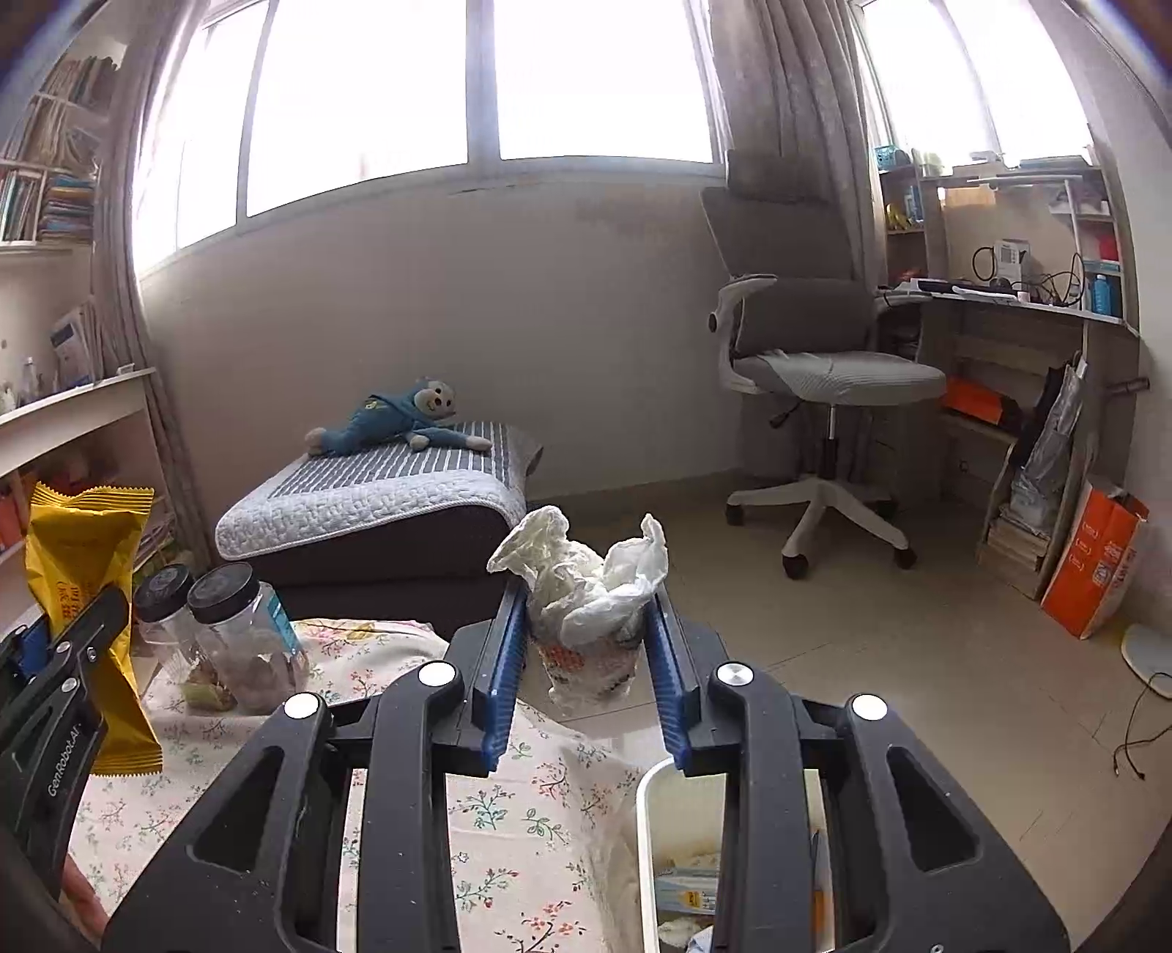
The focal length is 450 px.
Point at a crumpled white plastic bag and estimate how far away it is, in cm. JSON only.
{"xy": [587, 587], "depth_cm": 10.8}
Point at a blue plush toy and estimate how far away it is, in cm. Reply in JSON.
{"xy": [411, 422], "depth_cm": 92.8}
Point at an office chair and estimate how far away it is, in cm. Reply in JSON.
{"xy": [814, 396], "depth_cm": 82.6}
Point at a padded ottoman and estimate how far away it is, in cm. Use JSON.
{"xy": [381, 506], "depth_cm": 63.9}
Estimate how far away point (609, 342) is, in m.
1.243
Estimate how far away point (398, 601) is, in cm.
68.6
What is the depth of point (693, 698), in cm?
7.2
